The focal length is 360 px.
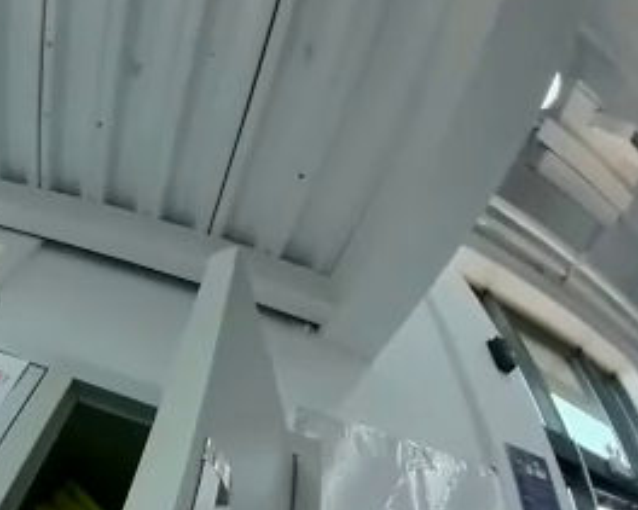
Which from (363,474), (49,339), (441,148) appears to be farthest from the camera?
(441,148)

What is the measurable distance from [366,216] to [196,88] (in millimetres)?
715

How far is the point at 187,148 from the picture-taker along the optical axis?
126.3cm

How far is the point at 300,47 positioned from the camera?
1.18m

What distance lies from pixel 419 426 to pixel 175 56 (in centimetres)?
145.2

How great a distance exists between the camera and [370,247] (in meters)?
1.32

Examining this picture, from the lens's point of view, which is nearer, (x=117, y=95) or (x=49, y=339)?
(x=49, y=339)

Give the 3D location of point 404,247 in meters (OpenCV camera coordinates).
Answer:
(0.263, -0.025, 1.237)

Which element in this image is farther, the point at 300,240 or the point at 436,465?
the point at 300,240

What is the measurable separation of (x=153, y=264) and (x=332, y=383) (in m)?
0.75

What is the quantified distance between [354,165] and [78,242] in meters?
1.01

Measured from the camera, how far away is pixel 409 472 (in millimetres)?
539

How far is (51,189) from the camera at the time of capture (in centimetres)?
122.5

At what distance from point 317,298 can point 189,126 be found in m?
0.75

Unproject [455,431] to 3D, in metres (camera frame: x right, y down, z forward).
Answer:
(0.541, 0.599, 1.342)

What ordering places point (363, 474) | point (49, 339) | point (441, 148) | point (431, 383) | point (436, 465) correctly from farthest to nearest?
point (431, 383) → point (441, 148) → point (49, 339) → point (436, 465) → point (363, 474)

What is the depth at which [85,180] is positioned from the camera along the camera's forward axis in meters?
1.24

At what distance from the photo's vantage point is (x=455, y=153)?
1.11m

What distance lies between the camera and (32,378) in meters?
0.28

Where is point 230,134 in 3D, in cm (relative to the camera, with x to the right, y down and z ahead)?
(-27.2, -41.9, 126.6)

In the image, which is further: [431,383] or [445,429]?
[431,383]

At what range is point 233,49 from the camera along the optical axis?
114.9 cm

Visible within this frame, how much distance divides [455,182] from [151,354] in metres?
1.00
